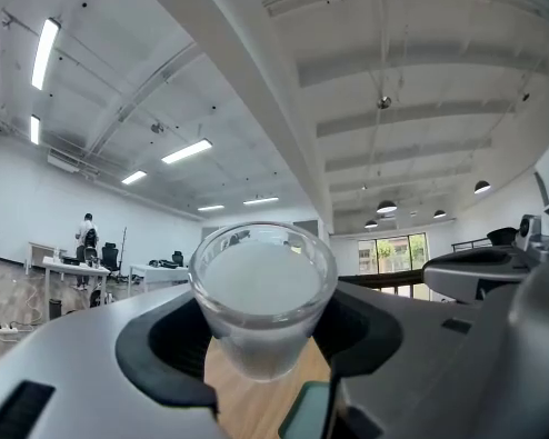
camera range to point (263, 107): 1.05 m
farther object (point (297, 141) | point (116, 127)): point (116, 127)
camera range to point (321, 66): 1.89 m
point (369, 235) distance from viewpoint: 7.08 m
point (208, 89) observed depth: 2.13 m
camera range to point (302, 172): 2.09 m
